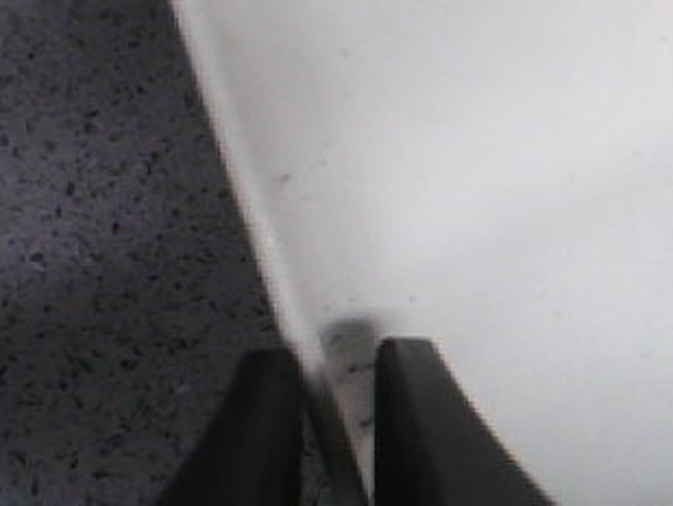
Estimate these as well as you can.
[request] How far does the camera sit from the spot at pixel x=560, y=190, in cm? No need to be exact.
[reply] 15
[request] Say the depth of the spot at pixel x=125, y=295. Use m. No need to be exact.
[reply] 0.23
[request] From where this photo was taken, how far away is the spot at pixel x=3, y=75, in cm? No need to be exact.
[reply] 22
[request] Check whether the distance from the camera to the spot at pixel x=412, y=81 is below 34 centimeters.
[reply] Yes.
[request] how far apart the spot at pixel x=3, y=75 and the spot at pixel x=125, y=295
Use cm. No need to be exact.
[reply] 5
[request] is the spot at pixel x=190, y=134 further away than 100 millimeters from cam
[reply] Yes.
